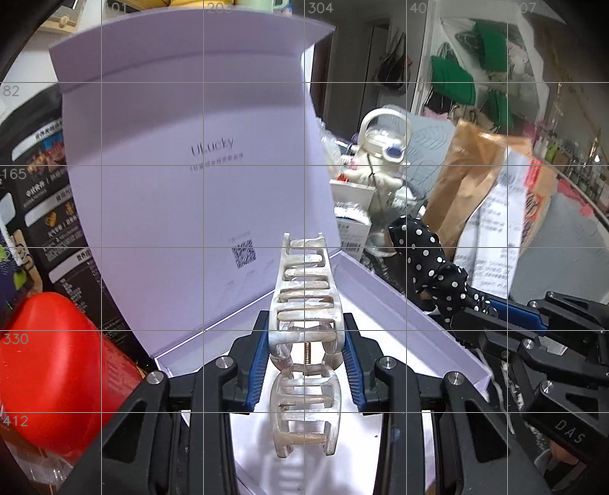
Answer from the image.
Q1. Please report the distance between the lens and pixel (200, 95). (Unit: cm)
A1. Relative to the camera, pixel (200, 95) sits at a depth of 13.3 centimetres.

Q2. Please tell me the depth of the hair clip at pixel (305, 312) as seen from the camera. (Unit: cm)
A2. In camera coordinates, the hair clip at pixel (305, 312) has a depth of 10.4 centimetres.

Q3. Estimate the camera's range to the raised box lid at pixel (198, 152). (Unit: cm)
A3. The z-distance from the camera to the raised box lid at pixel (198, 152) is 14.6 centimetres.

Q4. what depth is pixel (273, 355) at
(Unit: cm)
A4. Measured from the camera, pixel (273, 355) is 10.1 centimetres away.

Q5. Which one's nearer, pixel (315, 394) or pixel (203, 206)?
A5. Of pixel (315, 394) and pixel (203, 206), the lower depth value goes to pixel (315, 394).

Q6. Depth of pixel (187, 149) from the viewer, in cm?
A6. The distance from the camera to pixel (187, 149) is 14.0 centimetres.

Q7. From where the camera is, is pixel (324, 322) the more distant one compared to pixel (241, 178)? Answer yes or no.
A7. no

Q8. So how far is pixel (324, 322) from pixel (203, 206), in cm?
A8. The straight-line distance between pixel (324, 322) and pixel (203, 206) is 11.9 centimetres.

